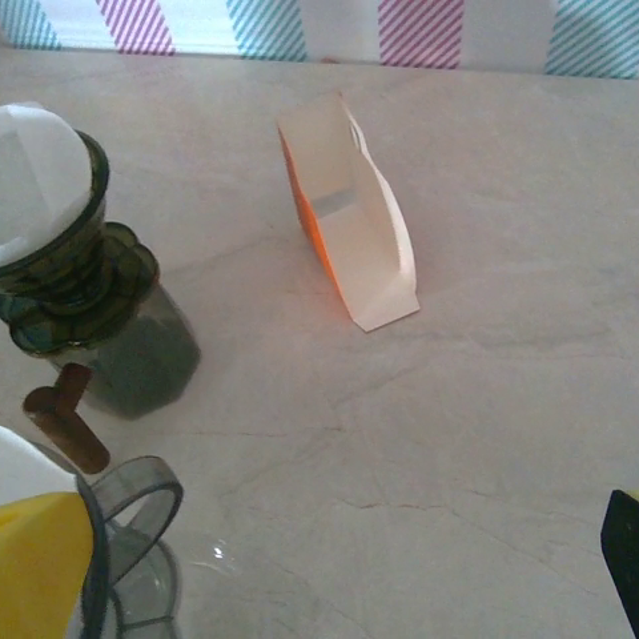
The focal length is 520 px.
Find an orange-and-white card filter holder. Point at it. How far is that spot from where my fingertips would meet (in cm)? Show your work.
Where the fingertips would meet: at (346, 518), depth ~ 9.3 cm
Orange-and-white card filter holder: at (348, 226), depth ~ 44.6 cm
Forward = object depth - fingertip depth = 44.6 - 9.3 = 35.3 cm
Right of the fingertips ~ 0.7 cm
Down from the fingertips ~ -11.5 cm
Total distance = sqrt(forward**2 + right**2 + down**2) = sqrt(35.3**2 + 0.7**2 + (-11.5)**2) = 37.1 cm
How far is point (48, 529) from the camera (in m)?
0.081
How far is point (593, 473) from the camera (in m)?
0.315
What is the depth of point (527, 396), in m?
0.347
